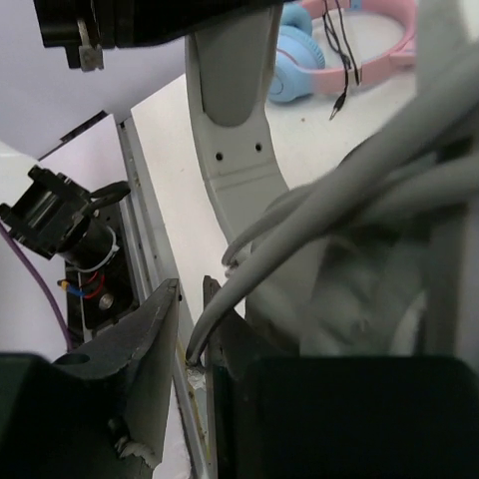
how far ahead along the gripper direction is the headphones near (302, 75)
34.1 cm
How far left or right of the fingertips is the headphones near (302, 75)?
right by 11.1 cm
